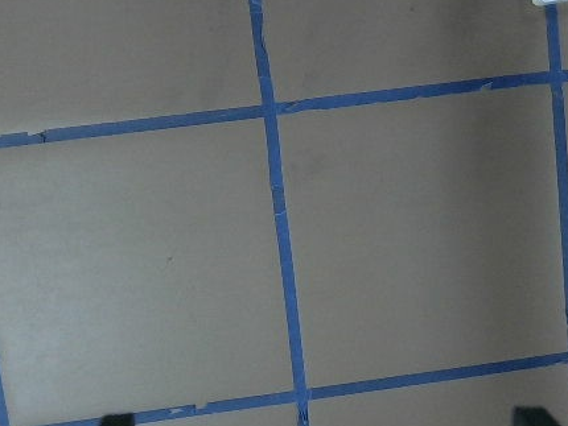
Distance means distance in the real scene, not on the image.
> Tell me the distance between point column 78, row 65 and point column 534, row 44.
14.4 in
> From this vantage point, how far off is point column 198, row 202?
19.5 in
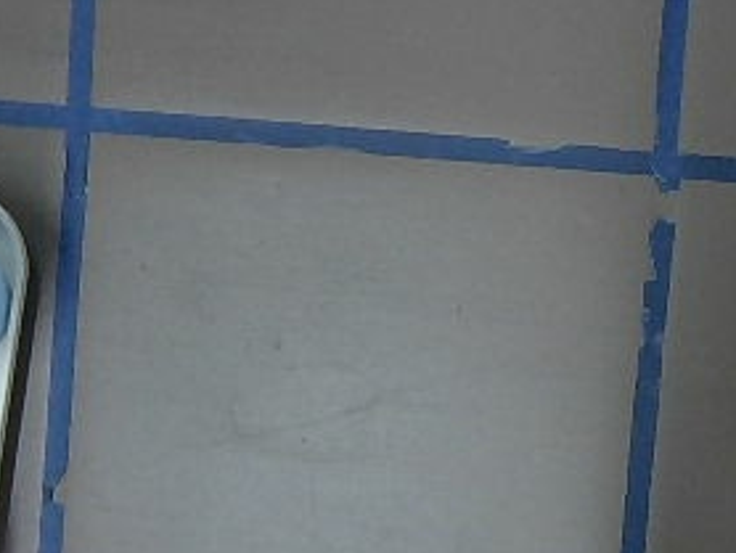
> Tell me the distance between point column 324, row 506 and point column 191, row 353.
3.3 in
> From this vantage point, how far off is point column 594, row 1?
19.1 in
